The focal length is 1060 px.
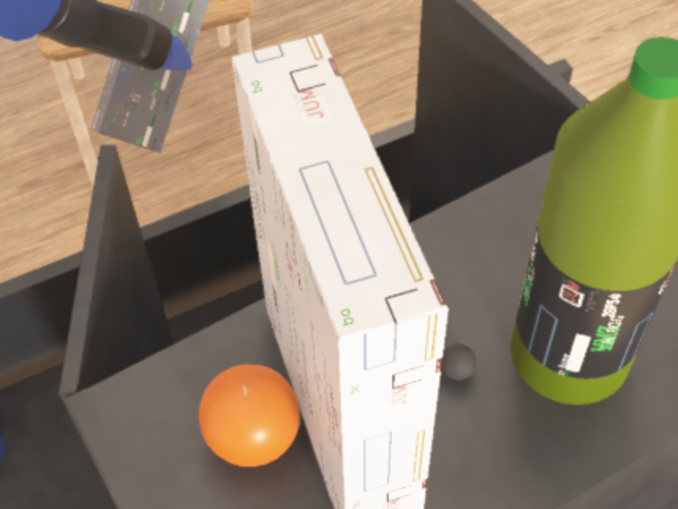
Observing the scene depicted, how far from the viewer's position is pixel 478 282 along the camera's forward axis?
854mm

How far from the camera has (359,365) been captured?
52.8 centimetres

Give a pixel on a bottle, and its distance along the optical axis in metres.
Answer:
(610, 228), 0.616 metres

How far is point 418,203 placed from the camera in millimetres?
1352

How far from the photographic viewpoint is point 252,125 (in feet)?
1.97

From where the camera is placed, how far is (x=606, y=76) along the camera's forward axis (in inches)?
102.58

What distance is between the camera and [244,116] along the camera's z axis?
0.62 metres

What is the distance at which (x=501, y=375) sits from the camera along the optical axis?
2.648 feet

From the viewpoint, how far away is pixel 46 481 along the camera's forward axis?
1.22 meters

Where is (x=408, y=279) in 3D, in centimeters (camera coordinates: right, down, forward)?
(3.3, 1.2, 51.9)

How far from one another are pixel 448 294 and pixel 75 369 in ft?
0.98

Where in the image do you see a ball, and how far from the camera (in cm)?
[459,361], 78.6 cm

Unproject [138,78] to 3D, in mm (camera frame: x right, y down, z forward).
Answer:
(-209, -184, 1095)

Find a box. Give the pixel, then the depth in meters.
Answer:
(342,286), 0.517 meters
